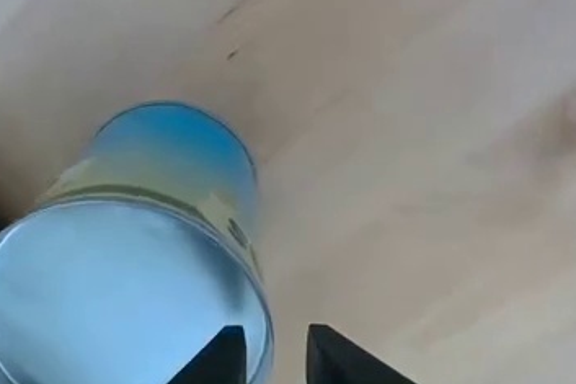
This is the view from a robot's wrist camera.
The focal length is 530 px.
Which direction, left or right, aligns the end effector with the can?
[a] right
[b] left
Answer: b
